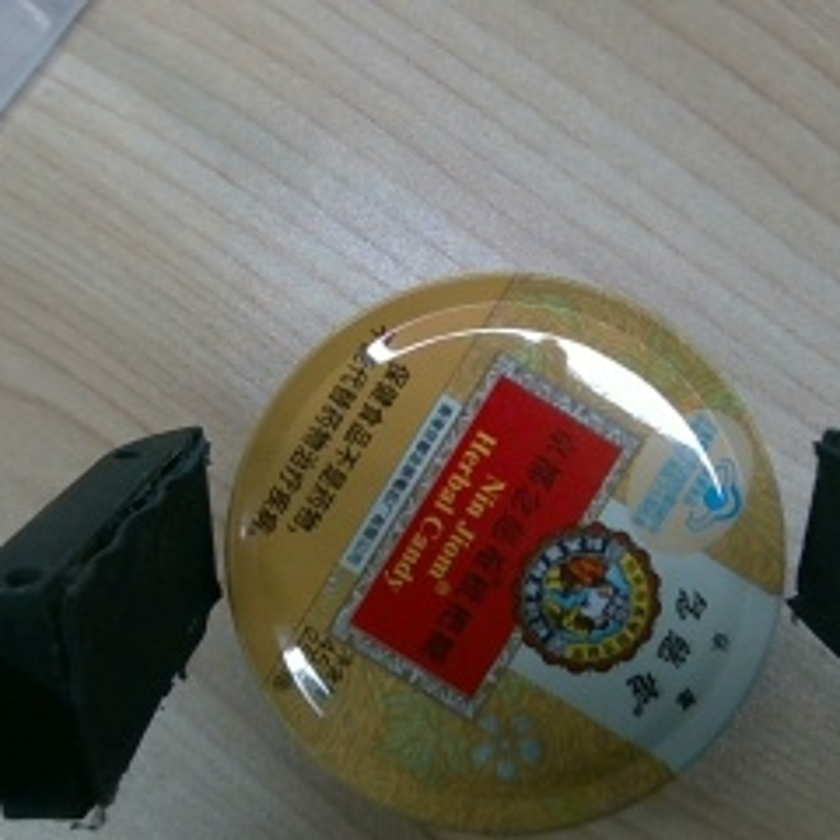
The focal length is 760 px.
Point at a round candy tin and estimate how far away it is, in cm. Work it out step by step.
Position in the image: (505, 554)
Edges: (229, 554), (782, 554)
Size in pixels = 782 - 229 = 553 px
Physical size: about 6.1 cm
Distance from the camera = focal length * physical size / size in pixels = 760 * 6.1 / 553 = 8.4 cm
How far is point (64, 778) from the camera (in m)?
0.065
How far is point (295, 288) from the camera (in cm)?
12.0
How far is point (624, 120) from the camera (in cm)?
12.2
